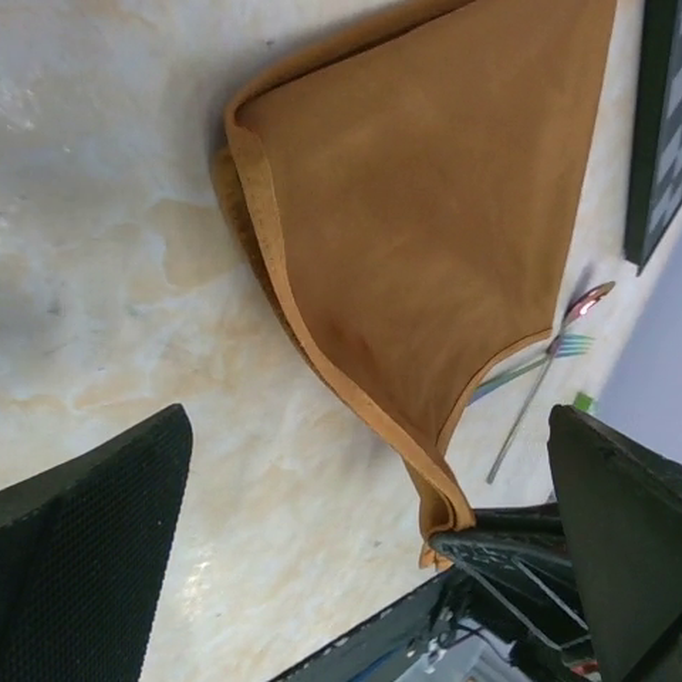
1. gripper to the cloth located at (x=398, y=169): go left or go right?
right
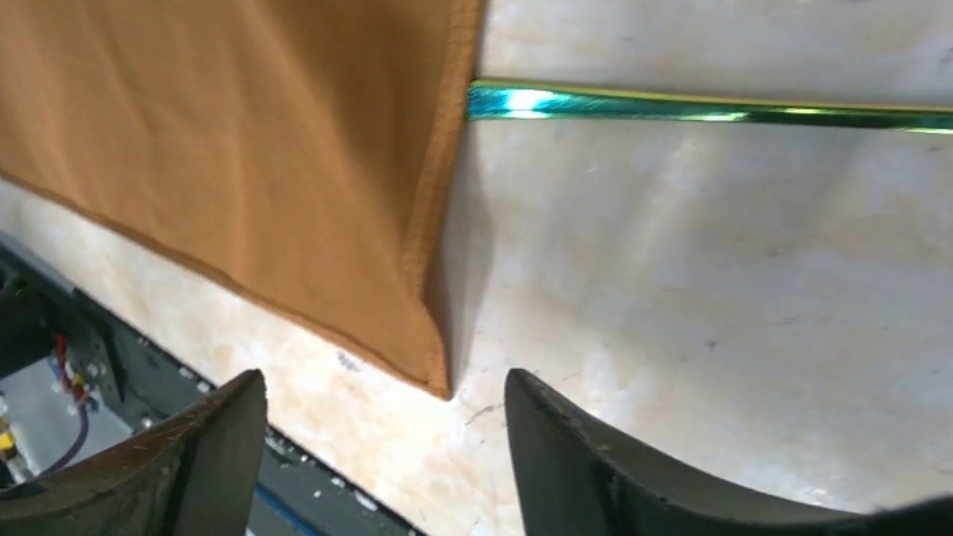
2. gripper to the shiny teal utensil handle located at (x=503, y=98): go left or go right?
right
